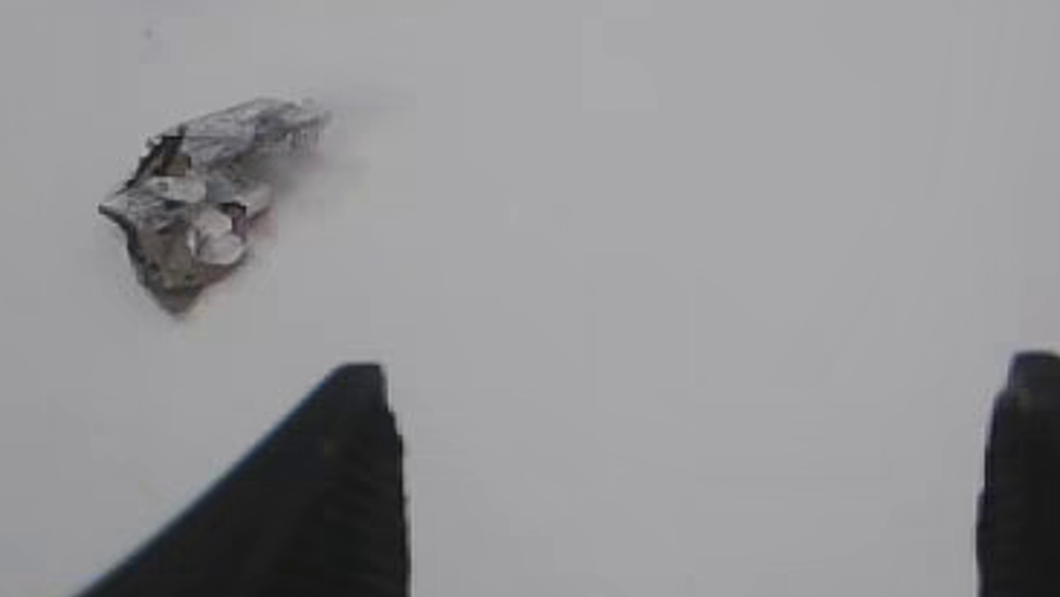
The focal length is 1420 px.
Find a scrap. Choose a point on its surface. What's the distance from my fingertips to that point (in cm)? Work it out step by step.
Where the fingertips would meet: at (686, 400), depth ≈ 12.1 cm
Scrap: at (207, 204), depth ≈ 38.0 cm
Forward = object depth − fingertip depth = 38.0 − 12.1 = 25.9 cm
Right of the fingertips ≈ -13.0 cm
Down from the fingertips ≈ 0.2 cm
Straight-line distance = √(forward² + right² + down²) = √(25.9² + (-13.0)² + 0.2²) = 29.0 cm
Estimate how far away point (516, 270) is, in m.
0.382
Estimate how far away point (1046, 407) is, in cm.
10.5
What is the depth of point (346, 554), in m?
0.099
